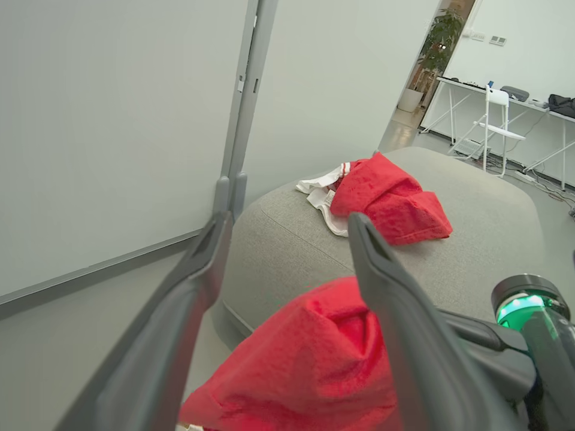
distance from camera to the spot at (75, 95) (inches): 17.4
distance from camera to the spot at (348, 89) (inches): 41.3
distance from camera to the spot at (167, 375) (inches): 2.4
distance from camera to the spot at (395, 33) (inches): 43.0
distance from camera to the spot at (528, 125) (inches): 130.7
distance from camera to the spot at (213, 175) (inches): 30.3
